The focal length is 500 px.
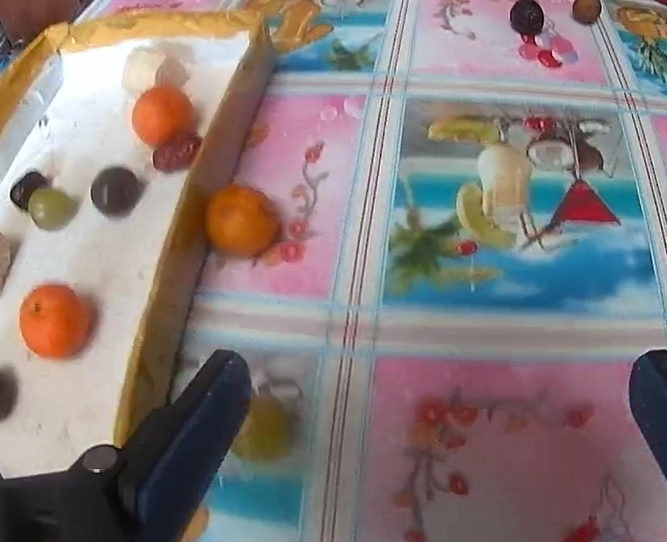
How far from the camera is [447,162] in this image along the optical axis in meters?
0.238

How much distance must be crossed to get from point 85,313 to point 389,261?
0.466 ft

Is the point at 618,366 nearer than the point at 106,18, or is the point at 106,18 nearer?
the point at 618,366

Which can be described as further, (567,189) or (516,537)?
(567,189)

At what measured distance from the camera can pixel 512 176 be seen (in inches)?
8.96

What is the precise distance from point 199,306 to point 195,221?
1.47 inches

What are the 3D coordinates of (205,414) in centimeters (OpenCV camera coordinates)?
(-2.7, 2.9, 9.5)

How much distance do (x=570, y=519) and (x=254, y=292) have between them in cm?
15.7

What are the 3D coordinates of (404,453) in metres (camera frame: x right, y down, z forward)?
(0.023, 0.068, 0.173)

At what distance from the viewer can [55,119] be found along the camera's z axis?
11.86 inches

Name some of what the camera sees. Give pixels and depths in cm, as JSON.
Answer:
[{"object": "dark fruit", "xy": [527, 15], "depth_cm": 27.0}, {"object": "yellow-rimmed box", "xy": [220, 144], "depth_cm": 22.7}, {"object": "brown fruit", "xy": [585, 9], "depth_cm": 27.5}]

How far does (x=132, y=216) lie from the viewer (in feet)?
0.813

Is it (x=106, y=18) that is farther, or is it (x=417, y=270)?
(x=106, y=18)

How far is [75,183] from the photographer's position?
0.269 m

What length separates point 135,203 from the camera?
0.827 ft

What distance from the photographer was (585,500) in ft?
0.494

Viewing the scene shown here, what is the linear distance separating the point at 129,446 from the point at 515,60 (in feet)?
0.950

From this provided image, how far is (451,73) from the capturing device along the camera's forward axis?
272 millimetres
